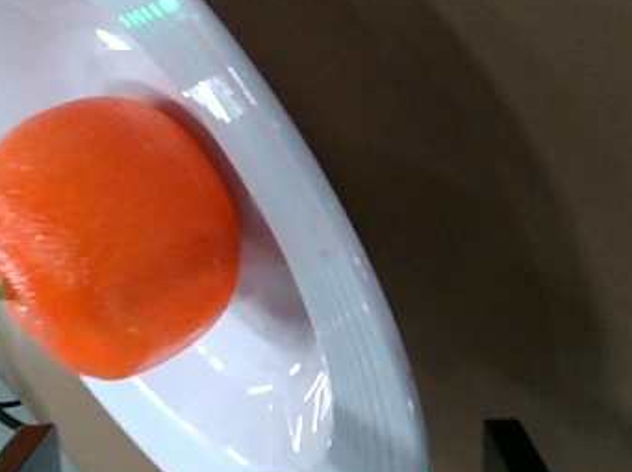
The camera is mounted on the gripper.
I'm wondering how far pixel [301, 245] is from pixel [577, 313]. (Unit: mm) Format: JSON
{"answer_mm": 53}
I'm wondering how far pixel [605, 378] is from pixel [95, 115]. (Unit: mm) Format: JSON
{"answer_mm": 129}
I'm wondering how far pixel [123, 317] is from pixel [594, 248]. (Unit: mm) Format: JSON
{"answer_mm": 106}
Quick one: depth of pixel [577, 313] in mm? Format: JSON
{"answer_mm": 134}
Estimate the distance between the camera and pixel [123, 317]. (Unit: mm) Format: JSON
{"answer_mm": 171}
Which of the two, pixel [95, 115] or pixel [605, 378], is further from the camera? Format: JSON
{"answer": "pixel [95, 115]"}
Could you estimate how far pixel [594, 248] is from the camera in mm? Format: JSON
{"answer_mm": 123}
Depth estimate for pixel [545, 413], please. (Unit: mm) Format: JSON
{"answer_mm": 156}
